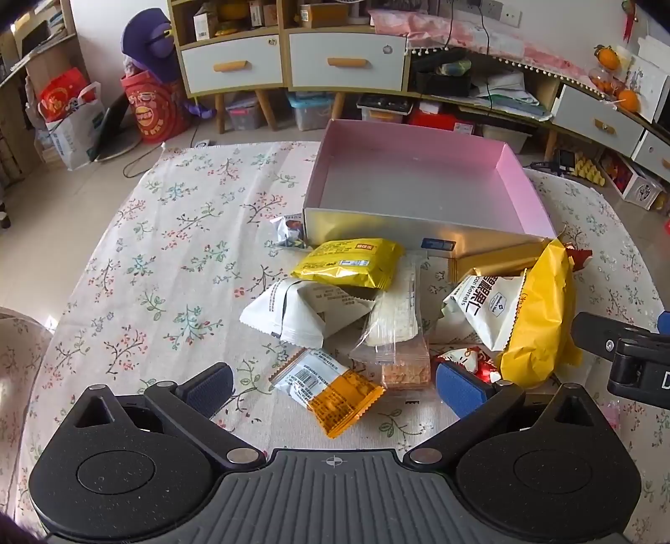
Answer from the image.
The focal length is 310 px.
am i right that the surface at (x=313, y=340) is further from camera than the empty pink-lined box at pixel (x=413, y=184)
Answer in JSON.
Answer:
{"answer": false}
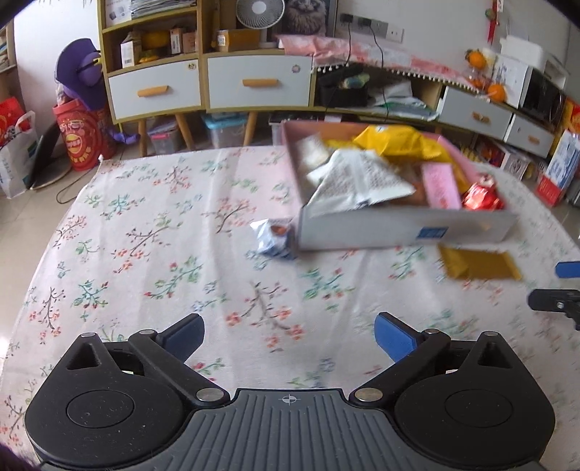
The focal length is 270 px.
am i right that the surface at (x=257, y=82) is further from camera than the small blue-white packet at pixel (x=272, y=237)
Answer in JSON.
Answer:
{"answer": true}
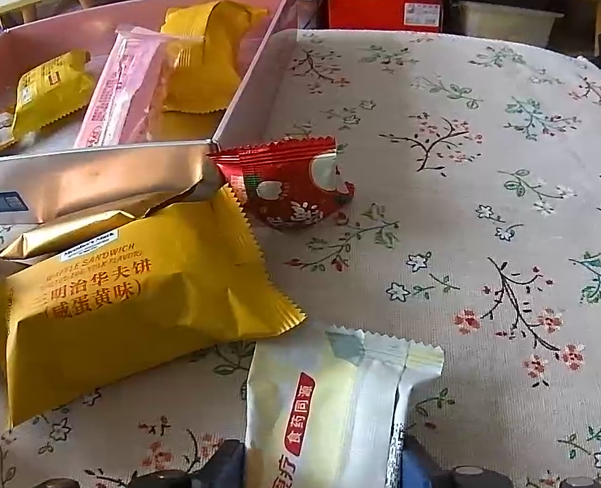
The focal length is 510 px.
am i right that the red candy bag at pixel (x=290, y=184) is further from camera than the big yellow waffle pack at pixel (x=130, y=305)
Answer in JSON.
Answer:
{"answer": true}
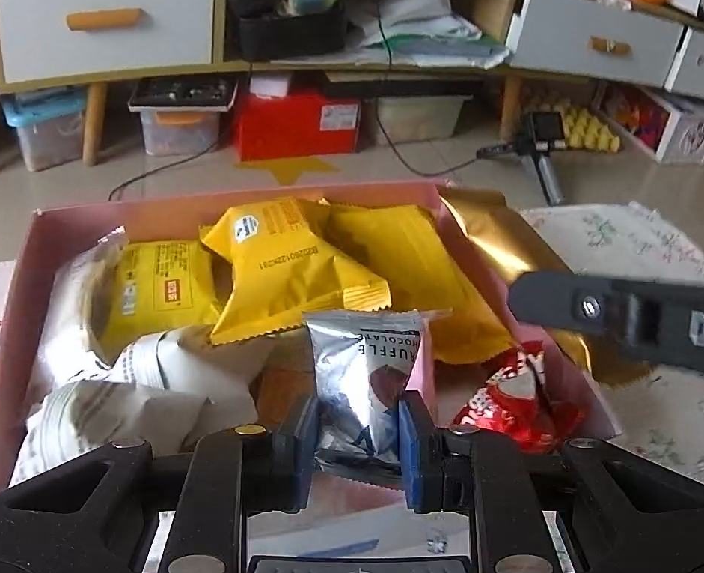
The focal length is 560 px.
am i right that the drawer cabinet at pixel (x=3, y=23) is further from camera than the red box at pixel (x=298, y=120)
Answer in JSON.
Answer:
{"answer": false}
